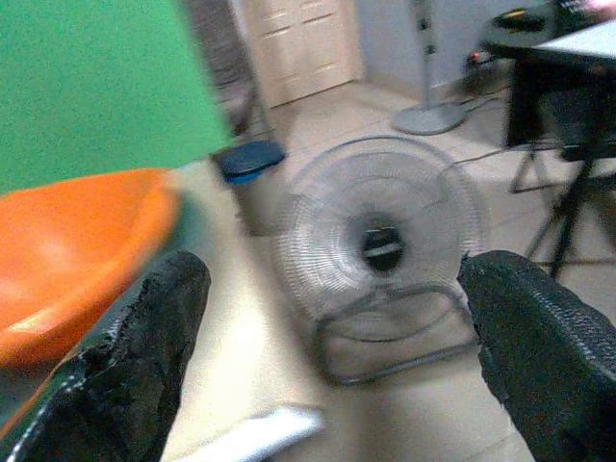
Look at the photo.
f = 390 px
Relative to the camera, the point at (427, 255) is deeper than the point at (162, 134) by 38.0 centimeters.
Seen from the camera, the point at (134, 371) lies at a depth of 6.4 centimeters.
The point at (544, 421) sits 7.0 centimeters from the camera.
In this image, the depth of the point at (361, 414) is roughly 84.0 centimeters.
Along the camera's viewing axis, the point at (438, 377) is 85.3 centimeters out.
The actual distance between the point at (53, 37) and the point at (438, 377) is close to 87.2 centimeters.
